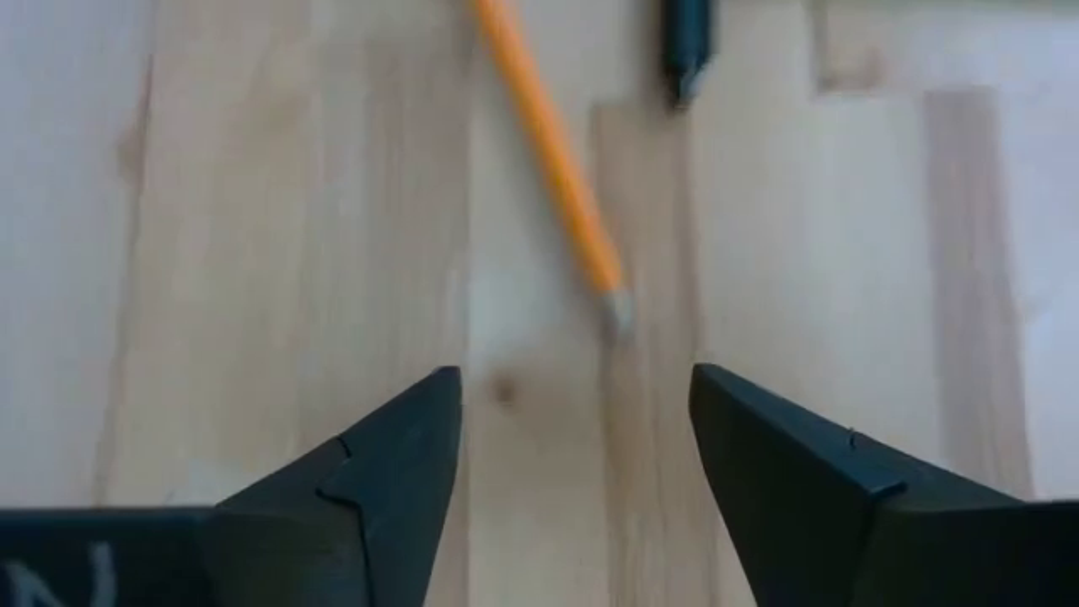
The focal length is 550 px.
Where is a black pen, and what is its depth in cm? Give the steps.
Location: (687, 27)
Opposite edges: (663, 53), (710, 53)
Size in pixels = 710 - 663 = 47 px
Actual size ≈ 1.2 cm
Depth = focal length · actual size / size in pixels = 550 · 1.2 / 47 = 14.0 cm
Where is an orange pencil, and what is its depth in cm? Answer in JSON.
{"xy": [575, 199], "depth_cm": 13.2}
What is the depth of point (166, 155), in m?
0.143
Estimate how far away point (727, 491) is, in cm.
9.2
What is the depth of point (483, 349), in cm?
13.5
